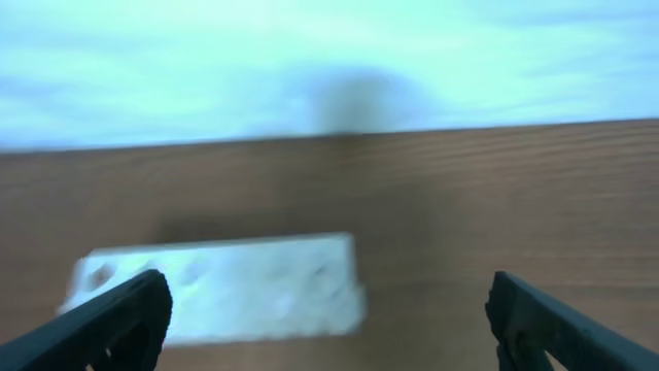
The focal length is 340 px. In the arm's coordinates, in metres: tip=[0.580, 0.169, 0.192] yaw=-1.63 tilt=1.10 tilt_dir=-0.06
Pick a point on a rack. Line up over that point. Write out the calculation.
Rack: at (222, 289)
Spot straight below the gripper: (346, 342)
Offset right in the picture ~ -0.075 m
Offset up in the picture ~ 0.022 m
Picture right, in the arm's axes = (cos(yaw), sin(yaw)) = (cos(-1.63), sin(-1.63)) = (-0.059, -0.998)
Picture up, in the arm's axes = (-sin(yaw), cos(yaw)) = (0.998, -0.059)
Move = offset right * picture right + offset up * picture up = -0.075 * (-0.059, -0.998) + 0.022 * (0.998, -0.059) = (0.026, 0.074) m
Target = tip + move = (0.580, 0.169) + (0.026, 0.074) = (0.606, 0.243) m
Length of the move = sqrt(0.026**2 + 0.074**2) = 0.078 m
Already lined up (within 0.02 m)? 0.078 >= 0.02, so no
